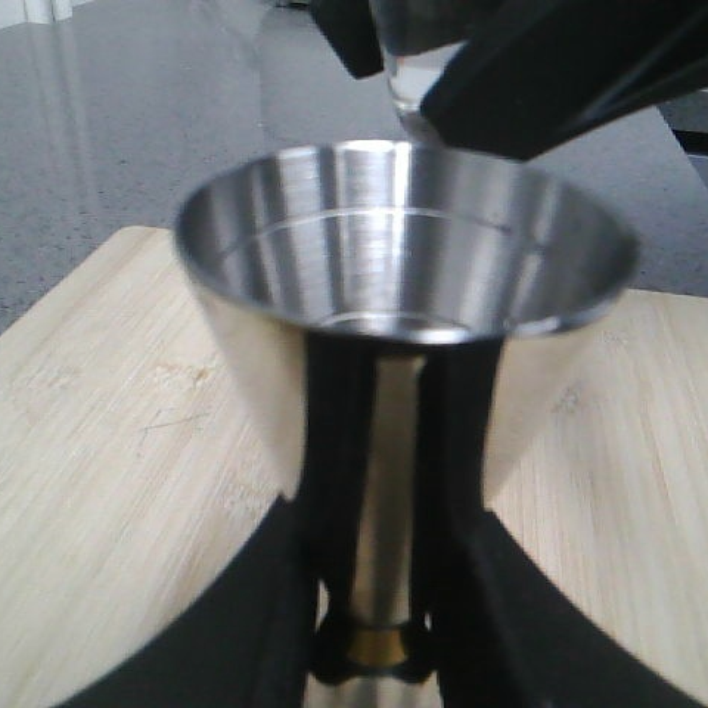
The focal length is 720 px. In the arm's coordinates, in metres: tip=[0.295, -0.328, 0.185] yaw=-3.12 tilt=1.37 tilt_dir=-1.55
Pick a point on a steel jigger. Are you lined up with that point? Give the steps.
Steel jigger: at (404, 295)
Spot straight below the gripper: (378, 531)
Error right in the picture: about 0.002 m
Error up in the picture: about 0.005 m
Picture right, in the arm's axes = (cos(yaw), sin(yaw)) = (cos(-3.12), sin(-3.12)) = (-1.000, -0.022)
Picture up, in the arm's axes = (-sin(yaw), cos(yaw)) = (0.022, -1.000)
Move = error right * picture right + error up * picture up = 0.002 * (-1.000, -0.022) + 0.005 * (0.022, -1.000) = (-0.002, -0.005) m
New position = tip + move = (0.295, -0.328) + (-0.002, -0.005) = (0.293, -0.333) m
Length of the move = sqrt((-0.002)^2 + (-0.005)^2) = 0.005 m
Lined up (within 0.02 m)? 0.005 < 0.02, so yes
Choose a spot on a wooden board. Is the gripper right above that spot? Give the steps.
Wooden board: at (87, 483)
Spot straight below the gripper: (378, 531)
Error right in the picture: about -0.077 m
Error up in the picture: about 0.064 m
Picture right, in the arm's axes = (cos(yaw), sin(yaw)) = (cos(-3.12), sin(-3.12)) = (-1.000, -0.022)
Picture up, in the arm's axes = (-sin(yaw), cos(yaw)) = (0.022, -1.000)
Move = error right * picture right + error up * picture up = -0.077 * (-1.000, -0.022) + 0.064 * (0.022, -1.000) = (0.078, -0.062) m
New position = tip + move = (0.295, -0.328) + (0.078, -0.062) = (0.373, -0.390) m
Length of the move = sqrt(0.078^2 + (-0.062)^2) = 0.100 m
Lined up (within 0.02 m)? 0.100 >= 0.02, so no
